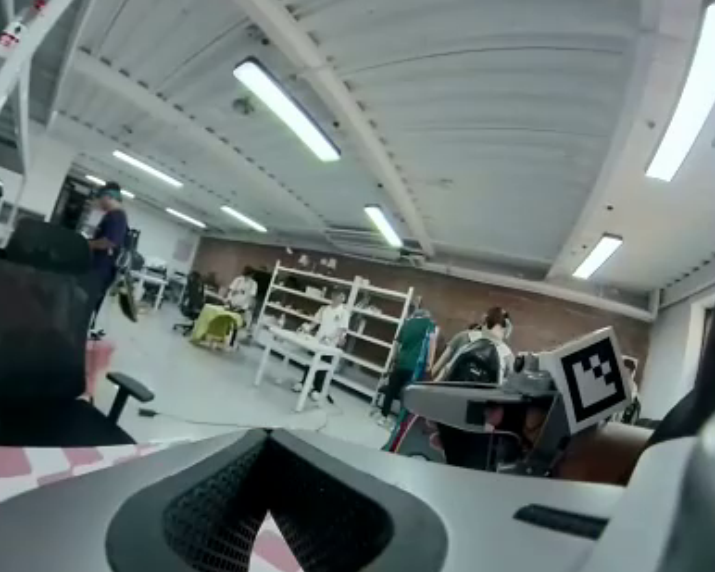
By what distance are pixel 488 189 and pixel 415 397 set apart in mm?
3256

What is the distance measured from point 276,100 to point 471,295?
4.009 m

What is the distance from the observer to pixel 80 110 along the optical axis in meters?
2.256

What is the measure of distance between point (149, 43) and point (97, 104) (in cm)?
174.5

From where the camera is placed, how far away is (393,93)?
79.51 inches

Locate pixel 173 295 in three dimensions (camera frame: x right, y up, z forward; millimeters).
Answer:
(-3032, -152, 3964)

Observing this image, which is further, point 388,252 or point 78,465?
point 388,252

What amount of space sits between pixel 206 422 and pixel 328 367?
1810mm

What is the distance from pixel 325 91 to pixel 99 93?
289.3cm

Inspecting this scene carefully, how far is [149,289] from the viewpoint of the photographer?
386.7 cm

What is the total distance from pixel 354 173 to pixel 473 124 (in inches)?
59.66

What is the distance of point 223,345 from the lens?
3877mm

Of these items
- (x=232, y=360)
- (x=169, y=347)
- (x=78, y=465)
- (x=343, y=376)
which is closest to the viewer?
(x=78, y=465)

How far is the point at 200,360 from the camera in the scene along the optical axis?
10.242 feet

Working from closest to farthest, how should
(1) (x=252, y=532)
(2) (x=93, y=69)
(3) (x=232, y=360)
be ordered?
1. (1) (x=252, y=532)
2. (2) (x=93, y=69)
3. (3) (x=232, y=360)

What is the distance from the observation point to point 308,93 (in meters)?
2.134

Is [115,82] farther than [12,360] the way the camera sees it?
Yes

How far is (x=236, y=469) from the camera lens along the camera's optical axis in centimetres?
7.2

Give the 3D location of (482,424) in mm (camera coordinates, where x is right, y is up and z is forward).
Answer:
(110, -114, 228)

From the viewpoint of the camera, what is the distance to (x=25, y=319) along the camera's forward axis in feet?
1.672

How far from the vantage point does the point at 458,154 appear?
2.583m

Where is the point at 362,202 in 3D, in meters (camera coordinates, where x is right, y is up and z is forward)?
(0.096, 1.191, 4.028)
